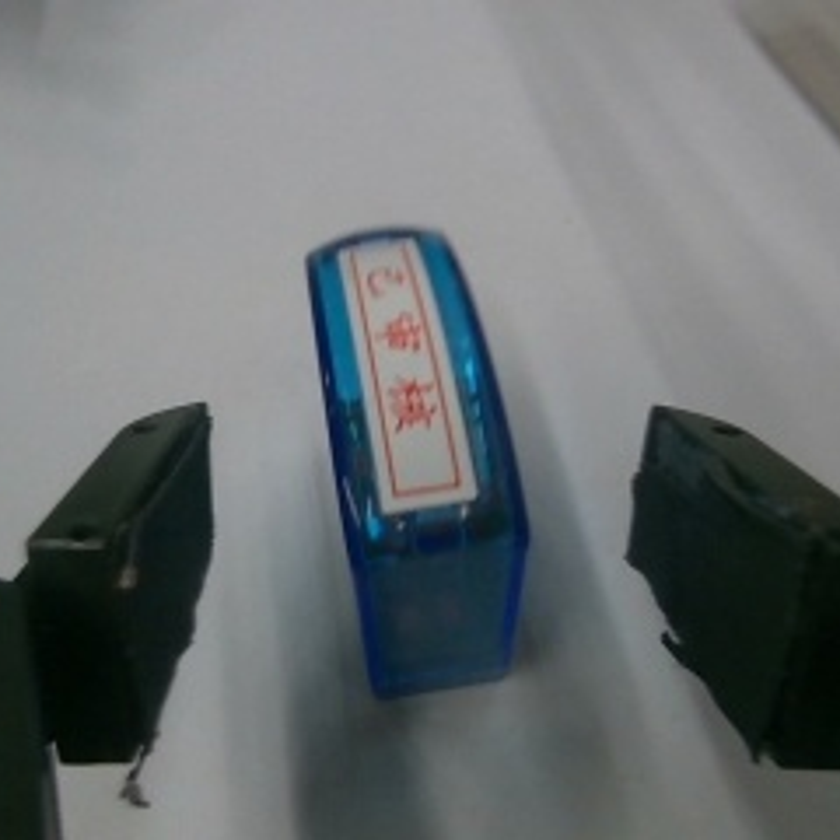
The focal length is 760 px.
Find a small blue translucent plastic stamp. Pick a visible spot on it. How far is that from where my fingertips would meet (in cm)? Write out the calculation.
Where the fingertips would meet: pixel (408, 463), depth ~ 11.2 cm
Small blue translucent plastic stamp: pixel (414, 411), depth ~ 8.1 cm
Forward = object depth - fingertip depth = 8.1 - 11.2 = -3.1 cm
Right of the fingertips ~ -0.2 cm
Down from the fingertips ~ -0.7 cm
Straight-line distance = sqrt(forward**2 + right**2 + down**2) = sqrt((-3.1)**2 + (-0.2)**2 + (-0.7)**2) = 3.2 cm
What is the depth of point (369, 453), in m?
0.080
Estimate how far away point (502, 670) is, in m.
0.114
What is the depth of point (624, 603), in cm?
12.5
